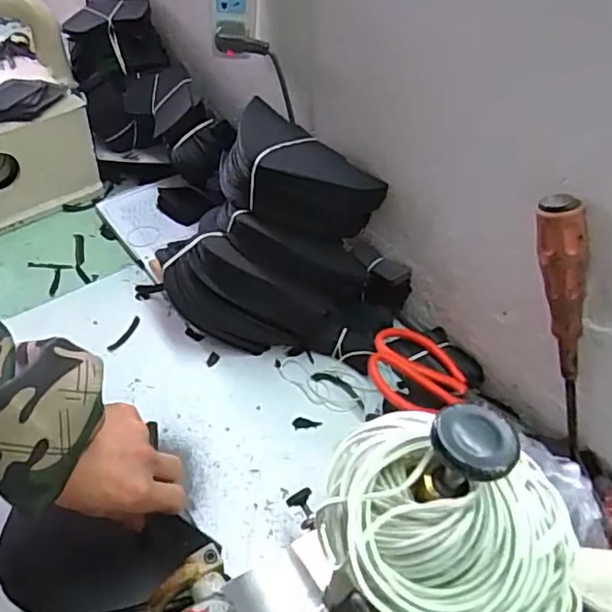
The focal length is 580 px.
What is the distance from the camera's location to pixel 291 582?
51.5cm

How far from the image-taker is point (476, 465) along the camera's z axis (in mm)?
174

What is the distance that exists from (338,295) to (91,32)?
554mm

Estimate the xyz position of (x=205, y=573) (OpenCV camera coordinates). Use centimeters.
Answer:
(-6.7, 17.0, 37.6)

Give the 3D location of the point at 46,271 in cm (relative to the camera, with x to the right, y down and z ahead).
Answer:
(-35.2, -4.7, 73.6)

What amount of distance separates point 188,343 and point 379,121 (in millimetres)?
319

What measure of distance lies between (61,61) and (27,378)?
0.71m

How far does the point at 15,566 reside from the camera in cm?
45.9

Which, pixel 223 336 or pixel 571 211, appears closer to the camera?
pixel 571 211

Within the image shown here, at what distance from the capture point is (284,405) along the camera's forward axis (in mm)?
620

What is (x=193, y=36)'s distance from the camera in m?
0.83

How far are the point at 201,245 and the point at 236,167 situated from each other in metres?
0.09

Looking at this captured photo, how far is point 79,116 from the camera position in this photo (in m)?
0.76

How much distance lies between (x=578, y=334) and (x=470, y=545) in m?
0.36

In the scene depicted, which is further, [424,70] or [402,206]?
[402,206]

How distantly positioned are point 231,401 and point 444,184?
1.008 feet

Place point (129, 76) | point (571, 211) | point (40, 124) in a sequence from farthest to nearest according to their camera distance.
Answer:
1. point (129, 76)
2. point (40, 124)
3. point (571, 211)

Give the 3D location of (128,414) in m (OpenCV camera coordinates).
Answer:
(-0.134, 0.080, 0.422)

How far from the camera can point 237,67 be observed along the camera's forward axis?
743mm

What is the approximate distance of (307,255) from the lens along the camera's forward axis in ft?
2.00

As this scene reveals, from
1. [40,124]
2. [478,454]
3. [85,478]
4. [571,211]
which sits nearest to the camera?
[478,454]

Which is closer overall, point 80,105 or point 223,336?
point 223,336

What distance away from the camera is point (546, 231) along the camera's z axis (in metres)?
0.47
